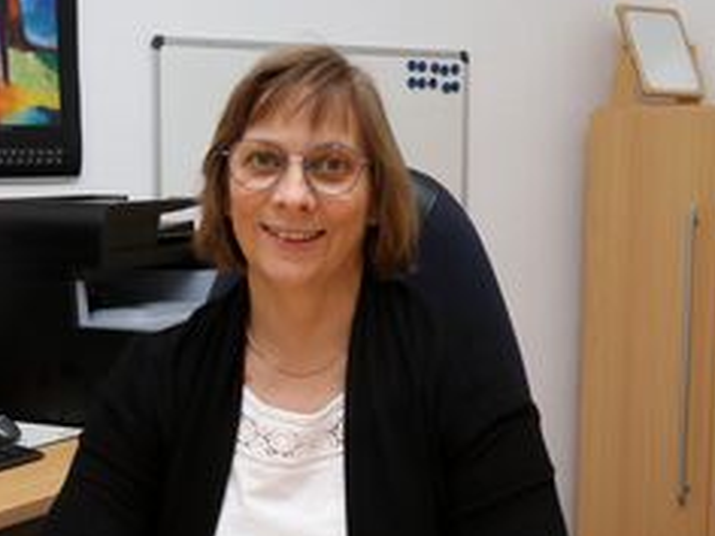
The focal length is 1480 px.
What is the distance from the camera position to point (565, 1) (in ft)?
14.2

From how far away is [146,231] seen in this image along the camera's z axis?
8.71ft

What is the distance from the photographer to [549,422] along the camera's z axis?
4.35 m

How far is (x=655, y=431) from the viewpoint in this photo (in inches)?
160

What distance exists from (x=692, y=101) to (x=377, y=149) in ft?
9.07

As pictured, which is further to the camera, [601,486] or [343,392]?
[601,486]

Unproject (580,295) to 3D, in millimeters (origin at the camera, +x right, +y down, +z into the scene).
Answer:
(646, 81, 4449)

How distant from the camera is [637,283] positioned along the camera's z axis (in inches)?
161

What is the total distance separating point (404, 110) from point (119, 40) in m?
0.95

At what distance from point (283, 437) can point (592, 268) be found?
2.64 meters

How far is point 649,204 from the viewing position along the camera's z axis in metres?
4.06

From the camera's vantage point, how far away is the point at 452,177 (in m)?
4.06

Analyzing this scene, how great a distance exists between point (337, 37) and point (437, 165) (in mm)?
473

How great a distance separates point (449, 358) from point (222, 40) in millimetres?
1901

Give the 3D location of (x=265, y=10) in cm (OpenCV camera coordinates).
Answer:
(-22, -61, 355)

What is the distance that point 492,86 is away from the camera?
13.6 ft

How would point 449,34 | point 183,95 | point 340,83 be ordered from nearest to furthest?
1. point 340,83
2. point 183,95
3. point 449,34

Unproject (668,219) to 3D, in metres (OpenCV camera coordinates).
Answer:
(0.81, -0.13, 4.01)

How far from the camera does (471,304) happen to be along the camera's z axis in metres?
1.89

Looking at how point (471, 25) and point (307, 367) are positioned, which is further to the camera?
point (471, 25)

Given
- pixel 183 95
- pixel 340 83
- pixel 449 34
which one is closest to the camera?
pixel 340 83

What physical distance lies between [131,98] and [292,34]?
1.78 feet
